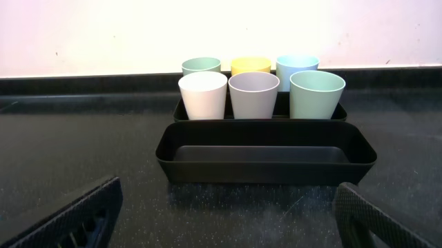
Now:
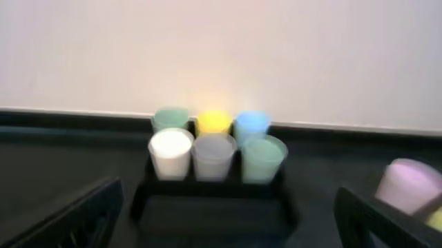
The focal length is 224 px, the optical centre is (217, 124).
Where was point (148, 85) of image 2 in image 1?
[174, 34]
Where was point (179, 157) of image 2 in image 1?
[212, 93]
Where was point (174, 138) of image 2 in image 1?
[205, 77]
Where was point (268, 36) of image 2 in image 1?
out of view
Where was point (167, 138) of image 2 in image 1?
[197, 78]
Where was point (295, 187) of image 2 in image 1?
[361, 131]
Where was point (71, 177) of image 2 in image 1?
[97, 130]
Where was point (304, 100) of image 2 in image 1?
[359, 31]
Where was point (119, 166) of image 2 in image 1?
[147, 119]
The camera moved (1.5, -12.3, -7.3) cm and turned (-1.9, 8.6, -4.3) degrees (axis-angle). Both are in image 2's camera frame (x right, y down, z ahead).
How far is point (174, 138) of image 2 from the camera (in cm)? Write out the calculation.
In image 1: (205, 77)
Lens distortion: small
Without the rotation = (205, 77) rotated by (1.9, -8.6, 4.3) degrees = (175, 66)
Parallax in y = 66 − 138 = -72 px
Pixels from centre = 66 − 124 = -58 px
Depth = (focal length × move down − pixels from centre × move ahead) / parallax = (224 × (-12.3) − (-58) × (-7.3)) / (-72) = (-2755.2 − 423.4) / (-72) = -3178.6 / (-72) = 44.1 cm
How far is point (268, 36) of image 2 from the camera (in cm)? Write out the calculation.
In image 1: out of view, so can't triangulate
Estimated depth ≈ 45.5 cm
